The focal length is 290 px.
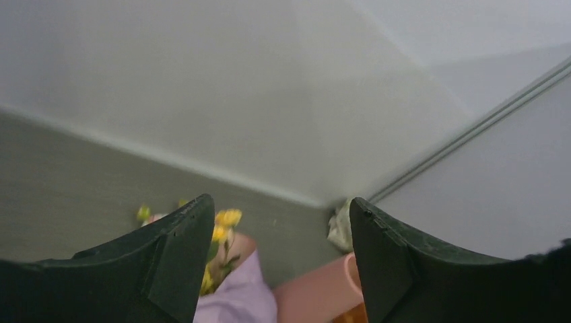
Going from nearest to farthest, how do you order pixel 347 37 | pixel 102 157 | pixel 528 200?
pixel 347 37, pixel 102 157, pixel 528 200

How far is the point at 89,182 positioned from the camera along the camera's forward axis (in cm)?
63.3

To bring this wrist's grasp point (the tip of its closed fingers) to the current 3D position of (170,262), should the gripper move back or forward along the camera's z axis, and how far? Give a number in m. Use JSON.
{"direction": "back", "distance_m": 0.058}

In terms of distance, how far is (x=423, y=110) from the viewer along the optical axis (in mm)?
837

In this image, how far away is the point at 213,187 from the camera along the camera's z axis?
33.31 inches

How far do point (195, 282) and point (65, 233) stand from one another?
58.2 cm

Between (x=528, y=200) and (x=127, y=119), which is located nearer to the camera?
(x=127, y=119)

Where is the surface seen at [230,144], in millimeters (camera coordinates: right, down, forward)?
(-153, -53, 816)

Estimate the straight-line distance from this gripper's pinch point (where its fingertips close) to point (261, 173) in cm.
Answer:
78.9

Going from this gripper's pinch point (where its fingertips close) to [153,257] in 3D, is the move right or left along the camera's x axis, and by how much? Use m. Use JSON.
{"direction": "left", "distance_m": 0.034}

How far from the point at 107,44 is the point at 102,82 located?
9.2 cm

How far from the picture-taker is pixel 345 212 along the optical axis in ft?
3.378

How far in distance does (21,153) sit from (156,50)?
346 millimetres

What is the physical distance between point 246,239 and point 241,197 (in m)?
0.183

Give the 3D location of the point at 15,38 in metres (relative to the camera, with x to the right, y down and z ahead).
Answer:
(-0.495, -0.229, 0.529)

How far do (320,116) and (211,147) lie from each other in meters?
0.312

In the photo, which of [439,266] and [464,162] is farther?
[464,162]

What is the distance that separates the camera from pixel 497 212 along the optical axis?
0.802m

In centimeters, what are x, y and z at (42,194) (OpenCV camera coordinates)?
(-47.5, 6.0, 56.3)

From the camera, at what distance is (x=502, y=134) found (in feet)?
2.788

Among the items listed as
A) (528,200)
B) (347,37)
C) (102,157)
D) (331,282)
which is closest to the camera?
(331,282)

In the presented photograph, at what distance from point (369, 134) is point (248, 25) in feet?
1.594

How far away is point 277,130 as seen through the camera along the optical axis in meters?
0.806

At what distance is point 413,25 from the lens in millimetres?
640

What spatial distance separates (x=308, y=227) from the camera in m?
1.002

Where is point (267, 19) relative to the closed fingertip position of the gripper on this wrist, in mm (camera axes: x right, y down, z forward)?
(-33, -306, 431)

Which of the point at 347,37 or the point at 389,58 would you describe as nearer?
the point at 347,37
